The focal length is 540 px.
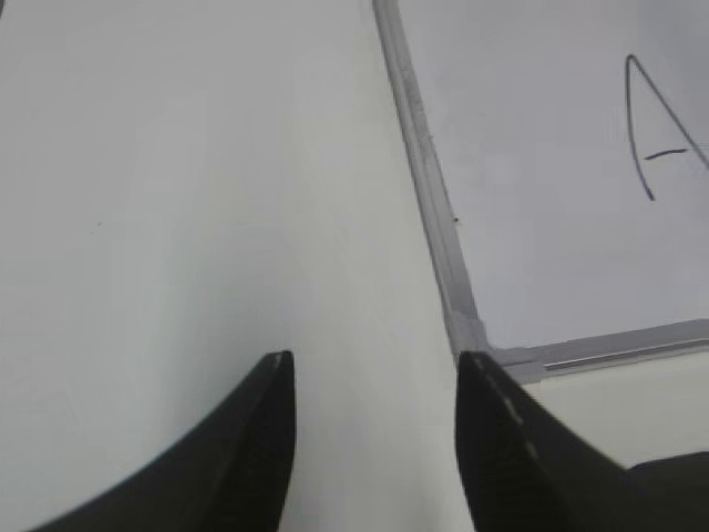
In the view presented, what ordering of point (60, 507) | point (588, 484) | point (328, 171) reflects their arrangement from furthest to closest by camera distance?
point (328, 171)
point (60, 507)
point (588, 484)

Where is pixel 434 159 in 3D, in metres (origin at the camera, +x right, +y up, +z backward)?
(0.058, 0.069, -0.407)

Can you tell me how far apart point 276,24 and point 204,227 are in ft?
0.731

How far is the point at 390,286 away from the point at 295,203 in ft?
0.316

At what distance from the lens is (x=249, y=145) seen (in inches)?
16.74

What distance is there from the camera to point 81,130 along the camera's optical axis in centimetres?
43.8

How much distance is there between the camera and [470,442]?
103 mm

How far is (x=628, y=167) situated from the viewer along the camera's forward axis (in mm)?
396

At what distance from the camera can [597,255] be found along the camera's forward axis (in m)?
0.361

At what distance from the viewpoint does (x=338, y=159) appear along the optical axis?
41.6 cm

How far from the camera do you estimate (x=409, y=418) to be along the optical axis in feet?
1.034

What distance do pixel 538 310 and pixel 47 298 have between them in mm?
319

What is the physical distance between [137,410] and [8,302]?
12.4 cm

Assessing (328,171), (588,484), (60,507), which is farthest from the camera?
(328,171)

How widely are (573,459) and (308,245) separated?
310 millimetres

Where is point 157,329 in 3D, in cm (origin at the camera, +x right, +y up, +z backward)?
(-12.7, -5.0, -34.8)

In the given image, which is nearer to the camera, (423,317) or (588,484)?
(588,484)

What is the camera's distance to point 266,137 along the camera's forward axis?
1.409 ft

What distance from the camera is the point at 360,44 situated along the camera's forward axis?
1.582 ft

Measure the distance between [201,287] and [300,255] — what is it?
0.227 ft

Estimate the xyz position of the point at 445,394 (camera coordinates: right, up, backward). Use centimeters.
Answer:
(5.2, -8.5, -32.2)

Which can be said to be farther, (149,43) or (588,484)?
(149,43)

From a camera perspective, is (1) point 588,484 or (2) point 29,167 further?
(2) point 29,167
